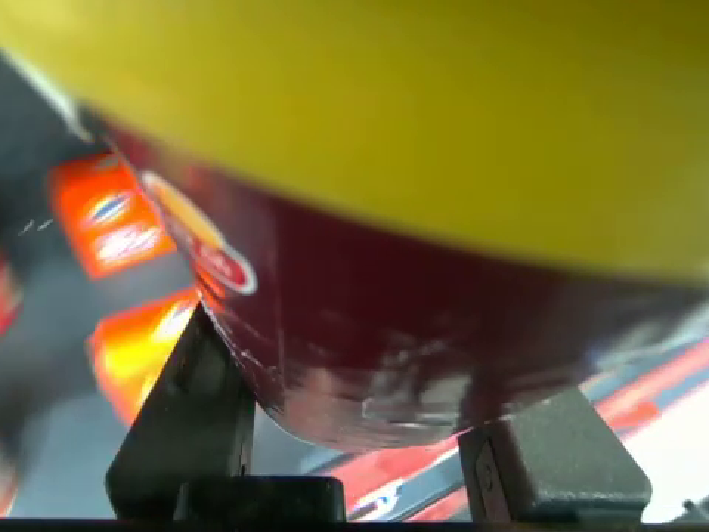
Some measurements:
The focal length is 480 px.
1. What's the depth of the point at x=124, y=277 in this frame?
0.413 metres
2. From the camera, how far is the point at x=98, y=186?
0.359 metres
3. How far apart are the point at x=482, y=497 and the point at x=130, y=353 in real space, point to point?
0.216 metres
4. Looking at this photo, what's the depth of the point at x=130, y=353?
0.247 metres
5. The point at x=43, y=294 further away than the point at x=482, y=497?
yes
6. Figure out whether the point at x=45, y=217 or the point at x=504, y=478 is nearer the camera.
the point at x=504, y=478
7. What is the true 3D distance from the point at x=504, y=478 to the point at x=43, y=294?
0.426 metres
